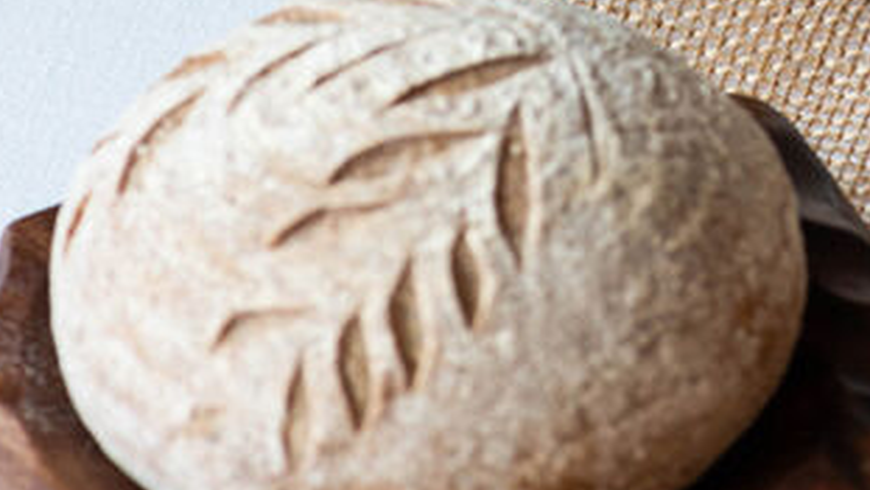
- depth at the spot at pixel (x=849, y=121): 85.5cm
- the spot at pixel (x=849, y=121)–the round sourdough loaf at pixel (x=426, y=278) distance: 17.7cm
- measured depth of the round sourdough loaf: 69.0cm
- the spot at pixel (x=807, y=390) z distance from camera: 72.7cm
- measured distance the spot at pixel (x=588, y=88) to the spot at pixel (x=482, y=91): 1.7cm
